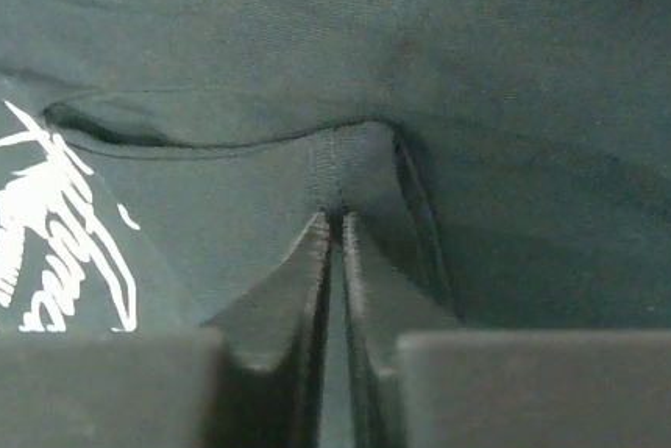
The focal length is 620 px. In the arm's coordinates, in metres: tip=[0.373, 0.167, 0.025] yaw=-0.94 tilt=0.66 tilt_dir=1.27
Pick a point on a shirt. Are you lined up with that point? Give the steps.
Shirt: at (498, 32)
Spot straight below the gripper: (348, 214)
Error right in the image ≈ 0.035 m
Error up in the image ≈ 0.050 m
Image right, in the arm's axes = (cos(yaw), sin(yaw)) = (cos(-0.94), sin(-0.94)) = (0.590, -0.808)
Image up, in the arm's axes = (-sin(yaw), cos(yaw)) = (0.808, 0.590)
Move = error right × image right + error up × image up = 0.035 × (0.590, -0.808) + 0.050 × (0.808, 0.590) = (0.061, 0.001) m
New position = tip + move = (0.373, 0.167) + (0.061, 0.001) = (0.434, 0.168) m
Distance to move = √(0.061² + 0.001²) = 0.061 m
Lined up (within 0.02 m)? 0.061 ≥ 0.02, so no
